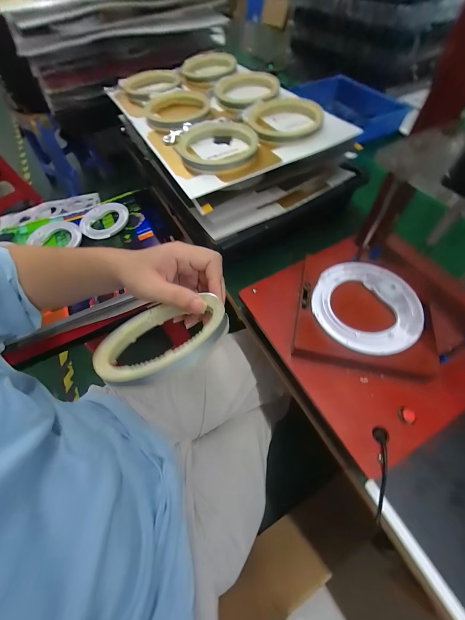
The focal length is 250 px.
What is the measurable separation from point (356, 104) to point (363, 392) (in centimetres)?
91.4

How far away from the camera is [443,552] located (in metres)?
0.258

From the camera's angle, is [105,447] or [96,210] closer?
[105,447]

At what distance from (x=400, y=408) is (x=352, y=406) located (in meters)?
0.053

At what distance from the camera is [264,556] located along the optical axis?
590 millimetres

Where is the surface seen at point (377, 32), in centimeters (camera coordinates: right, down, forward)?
(40.4, -77.6, 69.8)

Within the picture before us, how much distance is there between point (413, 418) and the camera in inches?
11.03

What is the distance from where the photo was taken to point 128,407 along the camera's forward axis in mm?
449

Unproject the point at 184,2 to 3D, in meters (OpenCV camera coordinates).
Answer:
(-0.113, -0.725, 0.589)

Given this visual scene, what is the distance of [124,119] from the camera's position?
0.588 metres

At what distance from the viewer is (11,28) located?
56.6 centimetres

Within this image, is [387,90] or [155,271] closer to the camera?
[155,271]

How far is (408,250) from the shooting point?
37.8 centimetres

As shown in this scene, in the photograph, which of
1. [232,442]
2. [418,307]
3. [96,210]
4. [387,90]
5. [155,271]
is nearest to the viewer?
[155,271]

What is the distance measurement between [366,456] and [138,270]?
12.70 inches

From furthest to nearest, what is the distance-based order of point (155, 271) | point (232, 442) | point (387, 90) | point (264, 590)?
point (387, 90), point (264, 590), point (232, 442), point (155, 271)

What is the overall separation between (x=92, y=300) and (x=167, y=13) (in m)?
0.714

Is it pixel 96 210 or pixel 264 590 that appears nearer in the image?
pixel 264 590

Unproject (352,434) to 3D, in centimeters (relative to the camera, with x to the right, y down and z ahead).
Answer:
(13.5, 14.1, 28.2)

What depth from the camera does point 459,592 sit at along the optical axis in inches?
9.54

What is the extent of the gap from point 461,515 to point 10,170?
7.960 feet

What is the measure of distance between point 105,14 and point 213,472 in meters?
0.999

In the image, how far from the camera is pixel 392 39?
2.321 feet
